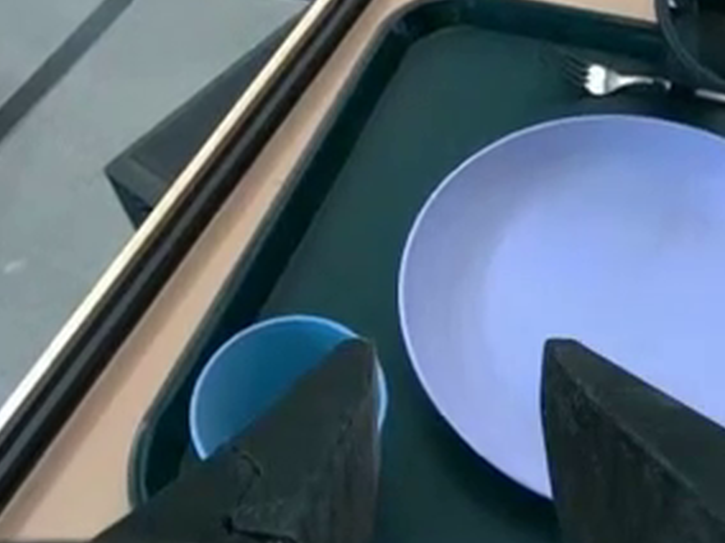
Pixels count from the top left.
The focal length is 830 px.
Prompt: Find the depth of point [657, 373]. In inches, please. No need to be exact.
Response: 18 inches

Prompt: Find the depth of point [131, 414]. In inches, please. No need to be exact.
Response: 19 inches

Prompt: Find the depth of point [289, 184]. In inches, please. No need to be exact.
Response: 21 inches

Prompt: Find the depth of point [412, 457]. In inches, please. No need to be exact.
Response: 18 inches

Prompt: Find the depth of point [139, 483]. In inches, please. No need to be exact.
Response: 17 inches

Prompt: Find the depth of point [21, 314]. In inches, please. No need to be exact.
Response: 61 inches

